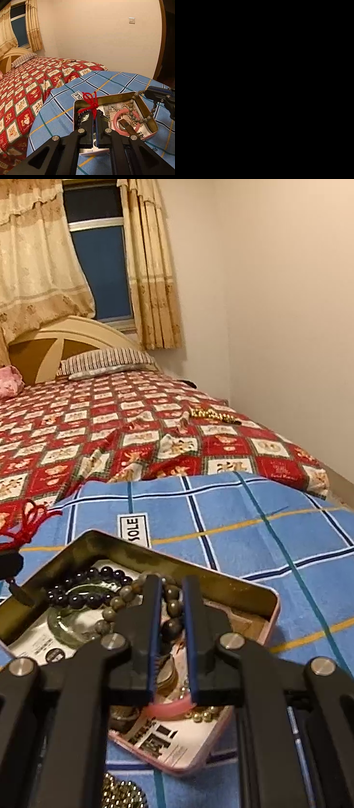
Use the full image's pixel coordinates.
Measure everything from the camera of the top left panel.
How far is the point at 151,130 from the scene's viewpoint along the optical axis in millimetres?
147

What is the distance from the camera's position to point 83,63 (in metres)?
0.60

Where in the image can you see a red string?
[91, 102]

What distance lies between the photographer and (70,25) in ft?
4.53

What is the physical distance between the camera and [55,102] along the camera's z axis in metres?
0.28

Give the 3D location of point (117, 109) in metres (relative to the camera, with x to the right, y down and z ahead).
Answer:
(0.094, 0.068, 0.237)

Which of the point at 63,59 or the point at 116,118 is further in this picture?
the point at 63,59

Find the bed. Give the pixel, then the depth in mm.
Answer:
(25, 87), 422 mm

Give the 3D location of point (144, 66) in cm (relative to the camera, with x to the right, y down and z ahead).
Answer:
(84.0, -32.7, 99.2)

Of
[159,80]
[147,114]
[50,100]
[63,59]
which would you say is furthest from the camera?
[159,80]

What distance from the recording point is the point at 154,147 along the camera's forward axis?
0.12 metres

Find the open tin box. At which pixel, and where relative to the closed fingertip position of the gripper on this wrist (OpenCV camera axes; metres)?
(119, 94), offset (0.087, -0.021, 0.107)

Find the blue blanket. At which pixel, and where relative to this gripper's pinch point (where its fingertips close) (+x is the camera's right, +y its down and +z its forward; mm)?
(105, 80), offset (71, -73, 226)

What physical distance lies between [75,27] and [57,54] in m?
1.09

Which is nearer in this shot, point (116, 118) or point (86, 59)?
point (116, 118)

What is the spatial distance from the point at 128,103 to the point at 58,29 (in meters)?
2.26

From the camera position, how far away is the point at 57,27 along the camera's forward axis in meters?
1.61

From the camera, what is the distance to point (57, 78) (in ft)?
1.43

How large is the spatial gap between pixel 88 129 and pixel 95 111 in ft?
0.13

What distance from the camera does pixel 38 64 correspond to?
826 millimetres

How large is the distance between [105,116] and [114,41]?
48.68 inches
